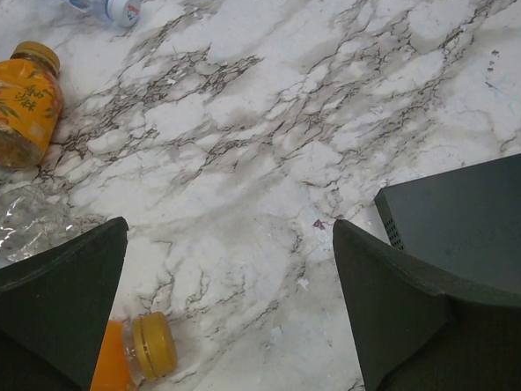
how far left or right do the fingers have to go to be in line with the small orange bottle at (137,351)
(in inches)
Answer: Left 2.4 in
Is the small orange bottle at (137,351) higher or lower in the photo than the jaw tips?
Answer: Lower
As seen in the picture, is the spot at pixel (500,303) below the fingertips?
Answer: Yes
